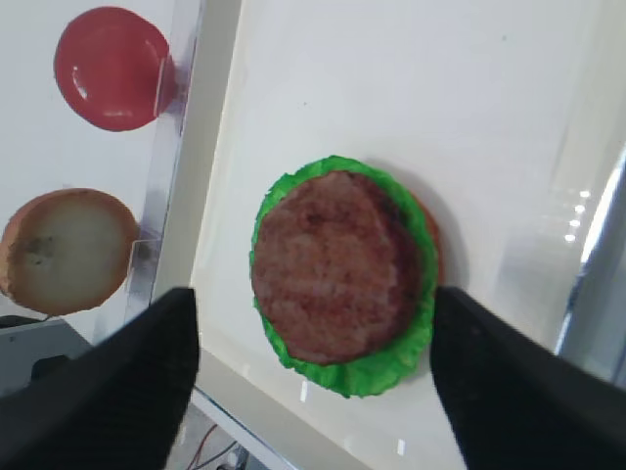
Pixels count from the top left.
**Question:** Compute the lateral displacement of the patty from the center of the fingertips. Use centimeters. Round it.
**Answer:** 1 cm to the right.

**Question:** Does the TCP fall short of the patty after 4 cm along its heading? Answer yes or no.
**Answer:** Yes.

